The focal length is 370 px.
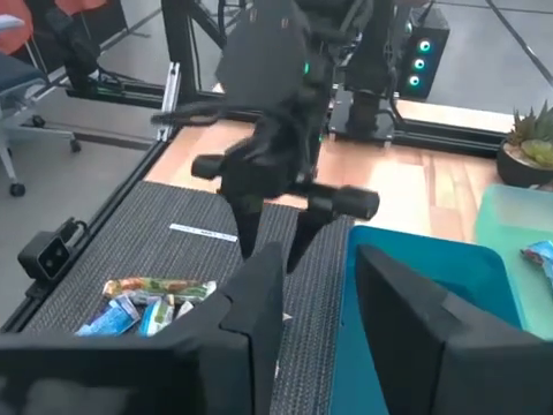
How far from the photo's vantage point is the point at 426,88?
8.710 ft

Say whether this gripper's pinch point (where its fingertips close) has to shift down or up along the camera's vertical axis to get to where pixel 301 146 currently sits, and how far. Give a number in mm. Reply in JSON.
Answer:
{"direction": "up", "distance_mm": 67}

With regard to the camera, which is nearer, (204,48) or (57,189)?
(204,48)

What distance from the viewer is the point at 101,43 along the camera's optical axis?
306.8cm

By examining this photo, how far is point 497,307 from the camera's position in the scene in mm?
424

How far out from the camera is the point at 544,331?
0.444 metres

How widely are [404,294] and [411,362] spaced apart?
0.042 feet

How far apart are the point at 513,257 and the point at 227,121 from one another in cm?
56.0

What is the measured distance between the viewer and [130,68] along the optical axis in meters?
2.825

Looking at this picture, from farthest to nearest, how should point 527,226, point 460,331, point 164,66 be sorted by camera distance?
point 164,66, point 527,226, point 460,331

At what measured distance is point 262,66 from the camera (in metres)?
0.257

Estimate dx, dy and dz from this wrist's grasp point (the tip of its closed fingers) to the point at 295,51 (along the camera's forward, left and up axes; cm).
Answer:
(14.0, -0.1, 12.2)

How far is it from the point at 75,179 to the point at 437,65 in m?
2.365

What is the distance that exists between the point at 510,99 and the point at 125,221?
299.5 centimetres

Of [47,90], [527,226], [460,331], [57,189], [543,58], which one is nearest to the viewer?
[460,331]

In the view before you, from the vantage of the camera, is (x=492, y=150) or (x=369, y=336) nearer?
(x=369, y=336)

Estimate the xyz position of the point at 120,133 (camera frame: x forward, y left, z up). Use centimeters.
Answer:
(218.0, 90.9, 43.4)

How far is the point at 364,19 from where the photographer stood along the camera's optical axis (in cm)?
31.3

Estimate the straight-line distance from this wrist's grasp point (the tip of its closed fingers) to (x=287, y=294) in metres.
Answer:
0.376

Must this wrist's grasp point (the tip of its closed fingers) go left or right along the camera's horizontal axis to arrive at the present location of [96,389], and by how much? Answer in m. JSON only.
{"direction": "left", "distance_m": 0.029}

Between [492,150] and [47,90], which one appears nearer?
[492,150]

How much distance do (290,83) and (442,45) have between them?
262.3 centimetres

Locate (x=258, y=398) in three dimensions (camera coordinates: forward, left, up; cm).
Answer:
(7.3, 0.3, -3.7)

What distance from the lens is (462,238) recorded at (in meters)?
0.554

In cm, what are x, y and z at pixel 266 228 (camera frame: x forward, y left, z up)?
(55.6, 1.4, -3.1)

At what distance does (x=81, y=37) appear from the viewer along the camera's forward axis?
28.89 inches

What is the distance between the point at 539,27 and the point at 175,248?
4766 mm
